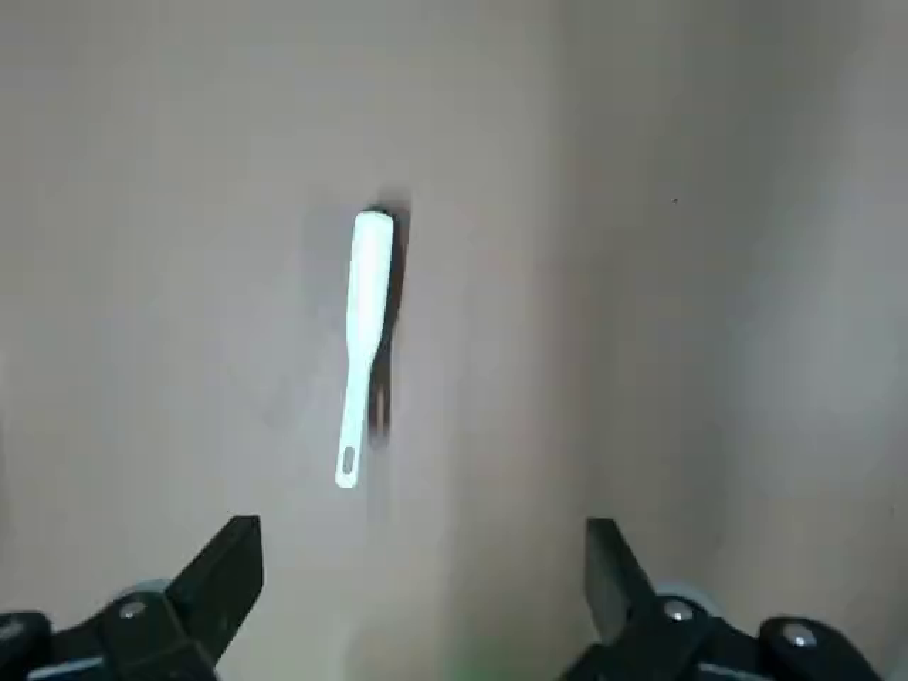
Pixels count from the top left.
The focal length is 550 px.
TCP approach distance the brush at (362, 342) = 414 mm
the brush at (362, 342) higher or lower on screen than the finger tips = higher
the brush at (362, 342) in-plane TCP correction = 96 mm left; 4 mm up
